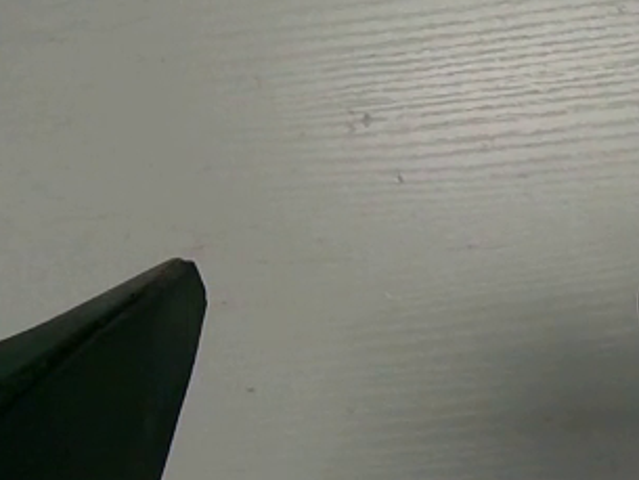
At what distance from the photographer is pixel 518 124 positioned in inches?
9.97

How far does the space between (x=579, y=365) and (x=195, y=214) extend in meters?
0.142

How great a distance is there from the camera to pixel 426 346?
27.0 cm

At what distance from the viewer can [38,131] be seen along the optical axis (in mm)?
322

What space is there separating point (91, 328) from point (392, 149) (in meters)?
0.170

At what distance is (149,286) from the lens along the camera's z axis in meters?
0.134

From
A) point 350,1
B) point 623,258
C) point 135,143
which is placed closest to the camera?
point 623,258

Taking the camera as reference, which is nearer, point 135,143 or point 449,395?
point 449,395

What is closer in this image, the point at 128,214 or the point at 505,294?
the point at 505,294

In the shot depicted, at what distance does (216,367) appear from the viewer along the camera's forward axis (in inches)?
11.82

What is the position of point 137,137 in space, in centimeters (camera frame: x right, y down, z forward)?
(-6.4, -3.7, 30.6)

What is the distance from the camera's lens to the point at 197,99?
29.6 cm

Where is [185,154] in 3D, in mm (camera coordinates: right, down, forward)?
(-46, -31, 299)

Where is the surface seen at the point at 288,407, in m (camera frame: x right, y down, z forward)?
(-0.010, 0.057, 0.291)

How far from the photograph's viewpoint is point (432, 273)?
0.878 feet

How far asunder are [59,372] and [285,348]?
0.617 feet

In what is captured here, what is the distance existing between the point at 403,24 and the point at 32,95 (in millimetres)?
145

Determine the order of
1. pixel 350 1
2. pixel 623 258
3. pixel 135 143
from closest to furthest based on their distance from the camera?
pixel 623 258, pixel 350 1, pixel 135 143

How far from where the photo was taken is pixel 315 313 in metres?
0.284

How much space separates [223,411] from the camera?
301mm

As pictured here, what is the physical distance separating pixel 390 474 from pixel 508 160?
0.112m

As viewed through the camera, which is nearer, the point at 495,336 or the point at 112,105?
the point at 495,336

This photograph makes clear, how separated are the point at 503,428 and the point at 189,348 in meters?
0.142
